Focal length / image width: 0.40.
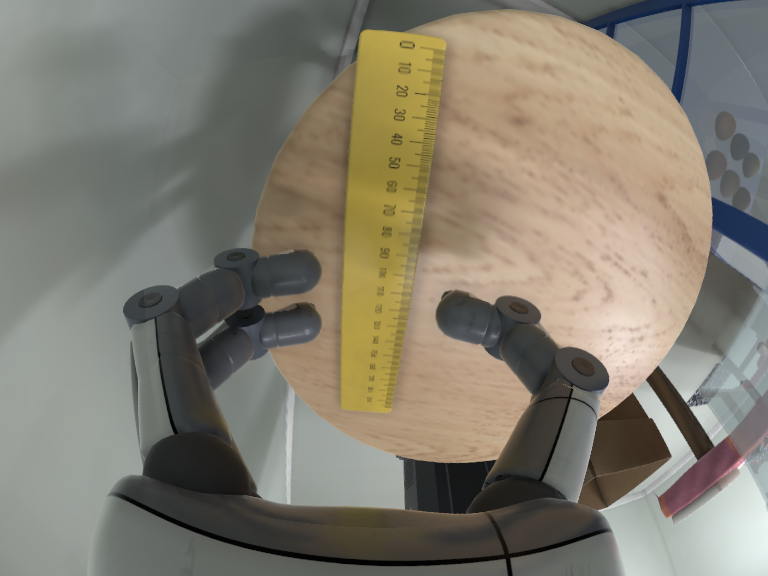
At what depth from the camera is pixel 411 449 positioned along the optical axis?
0.728 ft

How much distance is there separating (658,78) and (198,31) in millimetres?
274

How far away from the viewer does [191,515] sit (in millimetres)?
24

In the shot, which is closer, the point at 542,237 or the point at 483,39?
the point at 483,39

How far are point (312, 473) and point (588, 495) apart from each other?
58.39 inches

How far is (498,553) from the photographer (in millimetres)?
24

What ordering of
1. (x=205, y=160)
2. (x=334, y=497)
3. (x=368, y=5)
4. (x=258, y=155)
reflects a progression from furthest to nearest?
(x=334, y=497)
(x=368, y=5)
(x=258, y=155)
(x=205, y=160)

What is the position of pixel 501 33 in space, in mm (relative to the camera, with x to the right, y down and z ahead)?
(48, -104, 88)

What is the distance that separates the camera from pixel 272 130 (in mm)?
330

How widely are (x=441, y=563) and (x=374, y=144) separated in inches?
4.91

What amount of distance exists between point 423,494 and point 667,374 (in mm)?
1605

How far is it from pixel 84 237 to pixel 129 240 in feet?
0.131

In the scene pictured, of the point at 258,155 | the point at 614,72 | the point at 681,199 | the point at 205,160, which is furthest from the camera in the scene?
the point at 258,155

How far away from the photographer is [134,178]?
0.128 metres

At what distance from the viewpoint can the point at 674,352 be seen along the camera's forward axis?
107.4 cm

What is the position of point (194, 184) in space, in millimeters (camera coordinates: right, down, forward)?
(-150, -82, 200)

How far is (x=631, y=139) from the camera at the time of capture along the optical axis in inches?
4.13

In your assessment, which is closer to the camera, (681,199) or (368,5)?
(681,199)

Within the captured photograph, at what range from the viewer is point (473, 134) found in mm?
112

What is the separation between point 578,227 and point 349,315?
0.416 ft

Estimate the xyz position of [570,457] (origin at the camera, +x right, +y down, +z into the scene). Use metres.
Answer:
(0.039, 0.035, 0.049)

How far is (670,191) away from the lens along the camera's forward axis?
0.115m

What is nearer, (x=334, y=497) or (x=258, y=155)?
(x=258, y=155)
